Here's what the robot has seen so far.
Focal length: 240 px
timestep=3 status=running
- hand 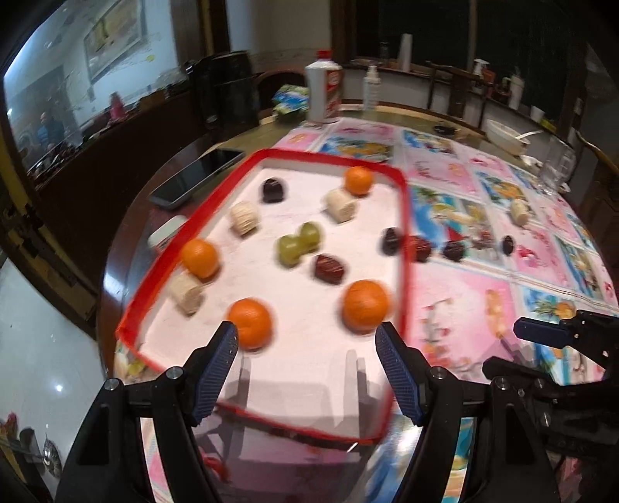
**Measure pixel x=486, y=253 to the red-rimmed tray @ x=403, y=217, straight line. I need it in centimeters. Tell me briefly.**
Best guess: 11.5 cm.

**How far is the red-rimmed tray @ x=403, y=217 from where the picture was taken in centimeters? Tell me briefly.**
The red-rimmed tray @ x=403, y=217 sits about 23.1 cm away.

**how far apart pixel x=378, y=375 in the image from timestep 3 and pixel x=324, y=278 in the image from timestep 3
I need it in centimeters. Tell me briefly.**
Somewhere around 8.8 cm.

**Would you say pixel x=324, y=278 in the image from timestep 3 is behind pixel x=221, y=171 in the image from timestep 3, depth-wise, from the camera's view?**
no

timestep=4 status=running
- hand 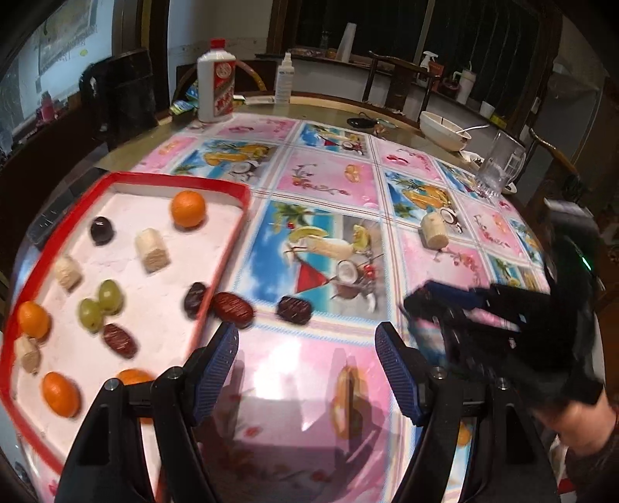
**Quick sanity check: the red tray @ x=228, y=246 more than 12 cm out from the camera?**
yes

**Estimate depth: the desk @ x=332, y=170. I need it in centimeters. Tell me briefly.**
It's roughly 32.0 cm from the lens.

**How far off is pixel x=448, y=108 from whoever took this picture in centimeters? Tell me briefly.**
Its depth is about 109.0 cm.

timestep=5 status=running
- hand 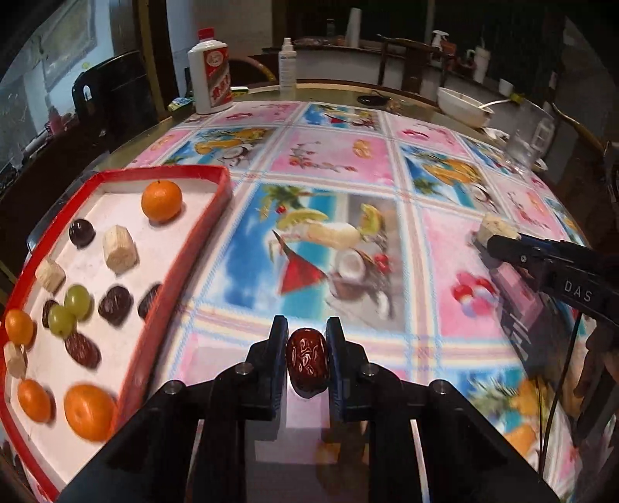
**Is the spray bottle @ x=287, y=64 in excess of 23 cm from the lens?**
yes

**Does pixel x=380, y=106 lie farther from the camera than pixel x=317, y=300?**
yes

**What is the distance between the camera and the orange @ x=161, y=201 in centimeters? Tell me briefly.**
Approximately 15.6 cm.

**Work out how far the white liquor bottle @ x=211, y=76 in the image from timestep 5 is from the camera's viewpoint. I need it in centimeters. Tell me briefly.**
Roughly 30.6 cm.

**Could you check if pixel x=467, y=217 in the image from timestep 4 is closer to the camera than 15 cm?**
no

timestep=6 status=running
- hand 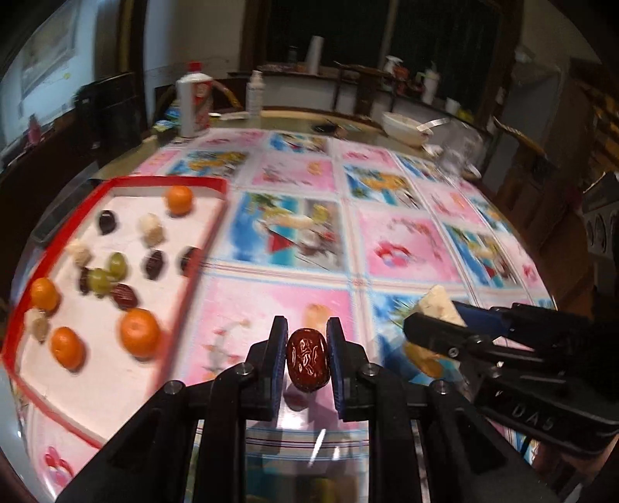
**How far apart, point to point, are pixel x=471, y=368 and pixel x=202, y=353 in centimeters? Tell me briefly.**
Roughly 17.0 cm.

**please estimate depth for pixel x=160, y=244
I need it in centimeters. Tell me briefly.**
Roughly 21.7 cm.

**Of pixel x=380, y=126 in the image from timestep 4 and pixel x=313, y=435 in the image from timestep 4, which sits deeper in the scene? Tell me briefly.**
Pixel x=380, y=126 in the image from timestep 4 sits farther back.

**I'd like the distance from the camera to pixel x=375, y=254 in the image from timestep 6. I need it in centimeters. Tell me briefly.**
I'd estimate 25.8 cm.

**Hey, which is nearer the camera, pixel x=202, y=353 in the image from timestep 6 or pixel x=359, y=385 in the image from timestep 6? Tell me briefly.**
Pixel x=359, y=385 in the image from timestep 6 is closest.

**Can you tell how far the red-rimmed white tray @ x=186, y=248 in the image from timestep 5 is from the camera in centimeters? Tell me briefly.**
It's 12.7 cm away.

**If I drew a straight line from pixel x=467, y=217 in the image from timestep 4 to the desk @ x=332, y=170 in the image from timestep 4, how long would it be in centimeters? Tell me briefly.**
Close to 22.8 cm.

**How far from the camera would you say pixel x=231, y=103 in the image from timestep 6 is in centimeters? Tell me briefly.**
That's 131.6 cm.

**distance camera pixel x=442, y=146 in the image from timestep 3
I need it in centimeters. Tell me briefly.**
Roughly 42.3 cm.

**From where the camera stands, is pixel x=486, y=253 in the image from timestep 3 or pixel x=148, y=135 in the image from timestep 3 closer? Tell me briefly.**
Pixel x=486, y=253 in the image from timestep 3 is the nearer one.

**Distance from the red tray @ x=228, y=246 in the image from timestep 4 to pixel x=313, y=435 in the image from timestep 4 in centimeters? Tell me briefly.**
That's roughly 14.6 cm.

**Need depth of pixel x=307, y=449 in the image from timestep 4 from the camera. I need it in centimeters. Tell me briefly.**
Estimated at 11.7 cm.

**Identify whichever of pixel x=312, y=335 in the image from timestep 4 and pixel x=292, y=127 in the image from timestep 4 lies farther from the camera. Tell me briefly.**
Farther: pixel x=292, y=127 in the image from timestep 4

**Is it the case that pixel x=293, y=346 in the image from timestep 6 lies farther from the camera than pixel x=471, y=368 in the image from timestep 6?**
yes

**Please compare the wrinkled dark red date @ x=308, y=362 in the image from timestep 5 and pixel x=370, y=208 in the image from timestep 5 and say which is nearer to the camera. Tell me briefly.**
The nearer one is the wrinkled dark red date @ x=308, y=362 in the image from timestep 5.

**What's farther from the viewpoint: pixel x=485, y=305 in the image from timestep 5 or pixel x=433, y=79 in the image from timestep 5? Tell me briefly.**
Pixel x=433, y=79 in the image from timestep 5 is the more distant one.

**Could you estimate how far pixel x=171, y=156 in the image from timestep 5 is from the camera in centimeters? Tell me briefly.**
Maybe 25.9 cm.

